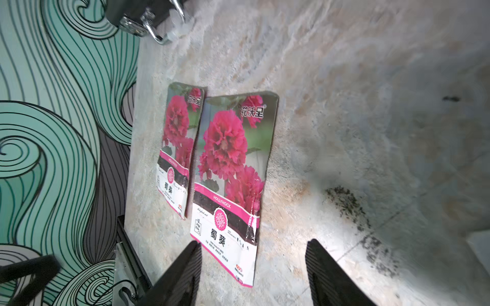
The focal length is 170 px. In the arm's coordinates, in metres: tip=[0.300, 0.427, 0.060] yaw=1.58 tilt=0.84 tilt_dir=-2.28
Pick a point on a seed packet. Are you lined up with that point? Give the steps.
Seed packet: pixel (237, 120)
Going straight down, the gripper lands at: (295, 222)
Gap right in the image ≈ -0.059 m
Gap up in the image ≈ 0.084 m
Image right, in the arm's axes = (cos(yaw), sin(yaw)) = (cos(1.58), sin(1.58)) = (-0.009, 1.000)
Image up, in the arm's axes = (-sin(yaw), cos(yaw)) = (-1.000, -0.009)
Move = gap right · image right + gap up · image up = -0.059 · (-0.009, 1.000) + 0.084 · (-1.000, -0.009) = (-0.083, -0.060) m
Goal = tip + move = (0.300, 0.427) + (-0.083, -0.060) = (0.217, 0.367) m
Length of the move = √((-0.083)² + (-0.060)²) = 0.102 m
Lined up (within 0.02 m)? 0.102 ≥ 0.02, so no
